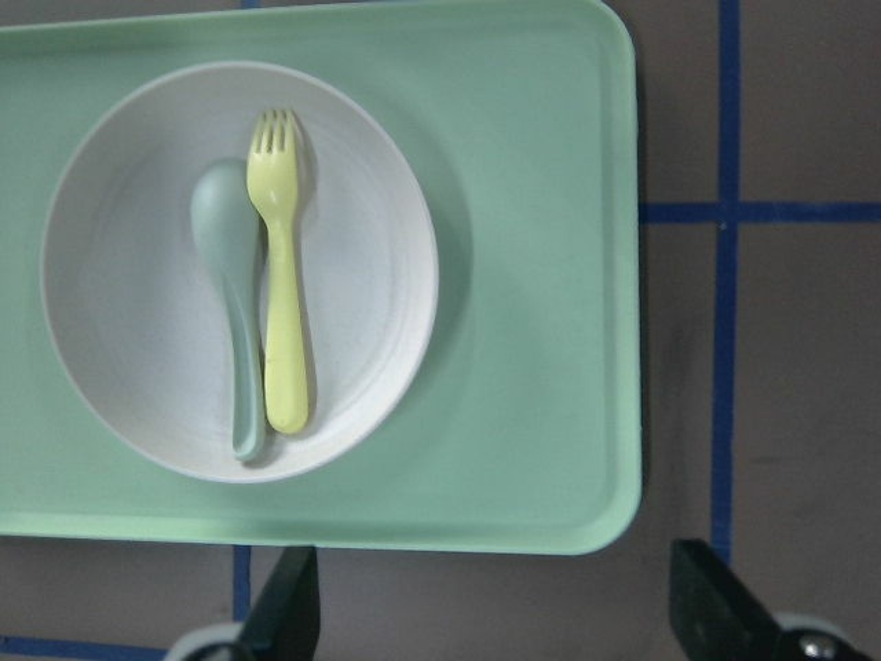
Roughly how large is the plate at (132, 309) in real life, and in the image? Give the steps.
Physical size ≈ 19.9 cm
Opposite edges: (239, 62), (239, 481)
Size in pixels = 481 - 62 = 419 px
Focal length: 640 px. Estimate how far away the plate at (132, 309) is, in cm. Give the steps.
Depth = focal length * physical size / size in pixels = 640 * 19.9 / 419 = 30.4 cm
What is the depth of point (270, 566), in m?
0.334
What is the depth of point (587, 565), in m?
0.317
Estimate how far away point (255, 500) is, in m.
0.333
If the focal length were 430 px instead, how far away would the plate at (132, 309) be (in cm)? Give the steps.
Depth = focal length * physical size / size in pixels = 430 * 19.9 / 419 = 20.4 cm
